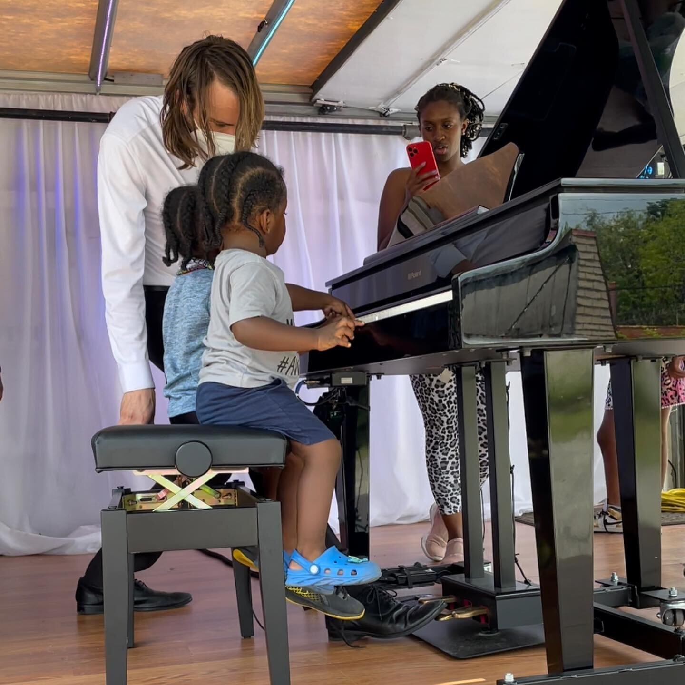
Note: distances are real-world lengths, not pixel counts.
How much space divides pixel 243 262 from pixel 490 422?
0.74 m

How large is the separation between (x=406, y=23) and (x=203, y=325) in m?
1.96

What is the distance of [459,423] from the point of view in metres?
2.24

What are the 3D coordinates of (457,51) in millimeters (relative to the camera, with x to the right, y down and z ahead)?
(517, -1308, 3828)

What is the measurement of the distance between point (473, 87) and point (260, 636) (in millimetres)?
3078

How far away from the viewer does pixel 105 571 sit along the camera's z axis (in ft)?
5.12

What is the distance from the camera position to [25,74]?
161 inches

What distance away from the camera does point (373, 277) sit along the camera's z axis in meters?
2.16

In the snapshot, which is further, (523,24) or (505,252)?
(523,24)

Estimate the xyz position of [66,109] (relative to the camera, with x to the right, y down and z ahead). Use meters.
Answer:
(-1.34, -1.14, 4.14)

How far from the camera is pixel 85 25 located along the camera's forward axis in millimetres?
3600

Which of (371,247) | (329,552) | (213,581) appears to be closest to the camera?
(329,552)

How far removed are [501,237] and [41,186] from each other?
315 centimetres

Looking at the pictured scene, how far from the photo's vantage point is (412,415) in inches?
182

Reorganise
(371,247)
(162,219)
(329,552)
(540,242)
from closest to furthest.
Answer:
(540,242) < (329,552) < (162,219) < (371,247)

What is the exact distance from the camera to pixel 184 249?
84.3 inches

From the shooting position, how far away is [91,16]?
11.5 feet

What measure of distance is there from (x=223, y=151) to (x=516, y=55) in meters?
2.10

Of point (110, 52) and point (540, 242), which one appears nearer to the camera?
point (540, 242)

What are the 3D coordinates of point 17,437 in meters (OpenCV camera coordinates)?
(-1.54, 0.45, 4.04)

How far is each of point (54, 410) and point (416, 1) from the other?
247 centimetres

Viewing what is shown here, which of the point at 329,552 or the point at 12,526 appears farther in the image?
the point at 12,526

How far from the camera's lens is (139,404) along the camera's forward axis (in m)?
2.22
